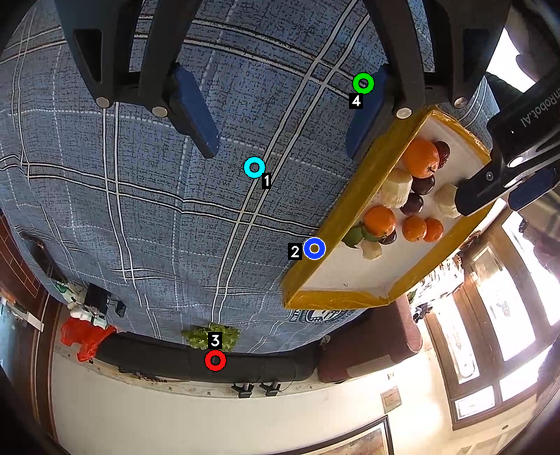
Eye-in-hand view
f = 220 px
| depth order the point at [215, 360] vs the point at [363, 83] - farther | The point at [215, 360]. |
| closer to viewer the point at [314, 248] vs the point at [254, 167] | The point at [254, 167]. |
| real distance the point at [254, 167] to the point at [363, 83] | 4.6 inches. |
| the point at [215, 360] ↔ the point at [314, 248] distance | 55.1 inches. |
